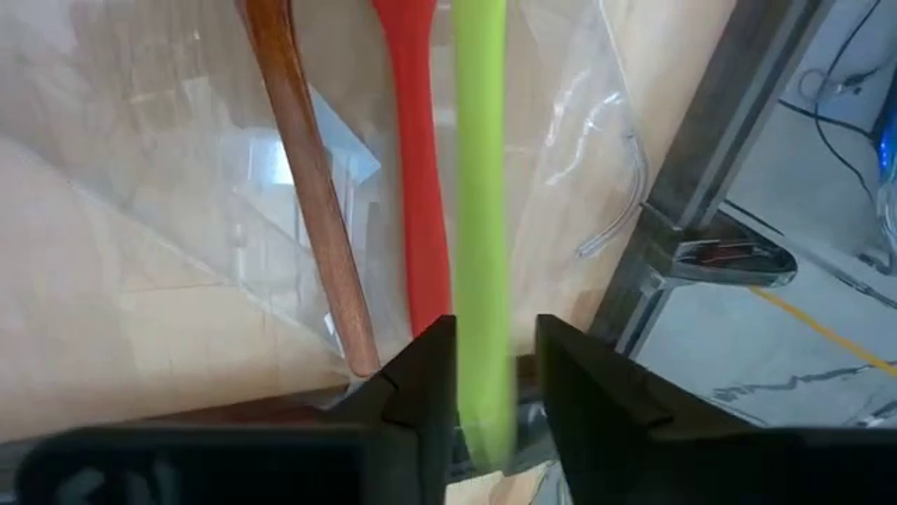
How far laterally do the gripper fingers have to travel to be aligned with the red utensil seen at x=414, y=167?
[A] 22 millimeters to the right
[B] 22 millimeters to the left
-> B
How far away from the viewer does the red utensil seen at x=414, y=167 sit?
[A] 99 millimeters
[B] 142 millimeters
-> B
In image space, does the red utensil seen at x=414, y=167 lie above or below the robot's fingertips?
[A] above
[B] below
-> A
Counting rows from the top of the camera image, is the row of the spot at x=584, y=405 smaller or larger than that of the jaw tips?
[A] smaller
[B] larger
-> B
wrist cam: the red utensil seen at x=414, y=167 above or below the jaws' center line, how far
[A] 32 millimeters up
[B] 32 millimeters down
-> A
